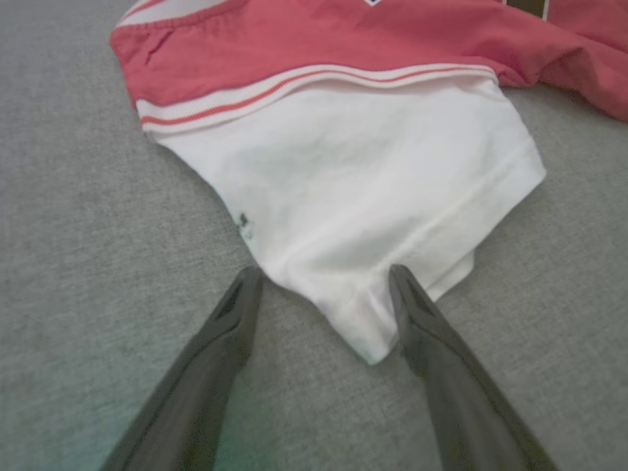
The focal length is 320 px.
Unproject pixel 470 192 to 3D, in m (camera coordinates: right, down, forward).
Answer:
(0.057, -0.016, 0.115)

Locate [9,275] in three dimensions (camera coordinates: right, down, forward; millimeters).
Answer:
(-89, 12, 92)

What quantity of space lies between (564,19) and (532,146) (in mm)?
143

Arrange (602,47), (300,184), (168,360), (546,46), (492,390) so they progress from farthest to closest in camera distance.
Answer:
(602,47)
(546,46)
(300,184)
(168,360)
(492,390)

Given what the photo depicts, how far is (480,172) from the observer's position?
120 millimetres

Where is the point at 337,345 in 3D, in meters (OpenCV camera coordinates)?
(0.007, 0.032, 0.092)

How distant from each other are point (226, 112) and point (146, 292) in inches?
2.94

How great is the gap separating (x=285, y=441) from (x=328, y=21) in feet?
0.651

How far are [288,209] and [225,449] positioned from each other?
0.073 metres

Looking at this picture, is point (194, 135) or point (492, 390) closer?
point (492, 390)

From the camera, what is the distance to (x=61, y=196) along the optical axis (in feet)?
0.354

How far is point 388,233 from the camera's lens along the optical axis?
0.106 metres

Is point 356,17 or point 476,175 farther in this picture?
point 356,17

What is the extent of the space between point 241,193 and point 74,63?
0.391 ft

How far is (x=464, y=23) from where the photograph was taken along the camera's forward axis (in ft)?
0.547

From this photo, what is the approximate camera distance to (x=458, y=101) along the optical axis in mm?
140

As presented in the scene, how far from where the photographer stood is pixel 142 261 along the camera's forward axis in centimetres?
9.9

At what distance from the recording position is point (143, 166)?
11.8cm

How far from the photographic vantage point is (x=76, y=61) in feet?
0.499

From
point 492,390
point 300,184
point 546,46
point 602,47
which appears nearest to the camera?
point 492,390

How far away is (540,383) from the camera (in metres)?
0.094

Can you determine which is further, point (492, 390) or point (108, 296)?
point (108, 296)

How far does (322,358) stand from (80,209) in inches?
3.63
